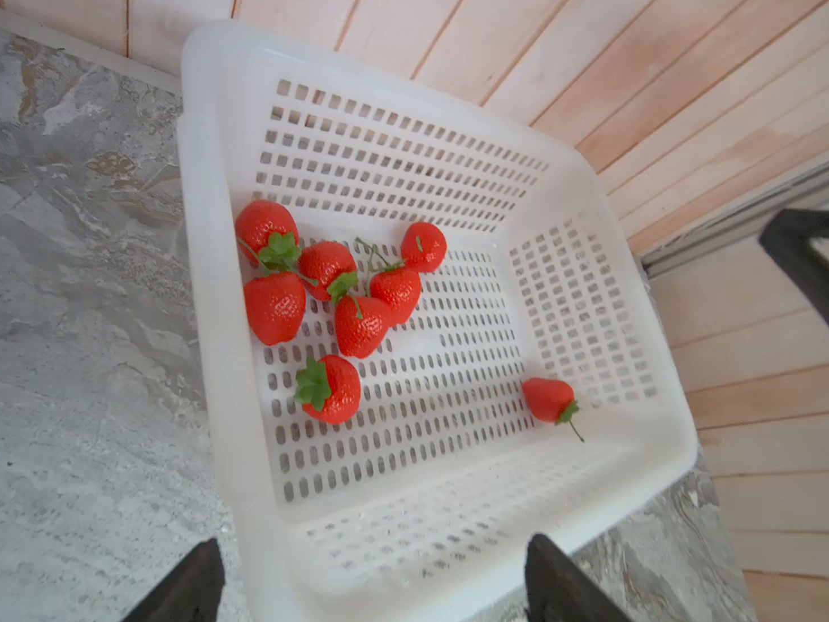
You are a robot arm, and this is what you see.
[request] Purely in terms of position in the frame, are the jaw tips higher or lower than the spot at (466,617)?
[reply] higher
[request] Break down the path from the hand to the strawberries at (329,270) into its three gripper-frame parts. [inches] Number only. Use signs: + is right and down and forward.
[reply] (-1.1, -0.5, 6.9)
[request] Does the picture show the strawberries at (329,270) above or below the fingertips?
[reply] above
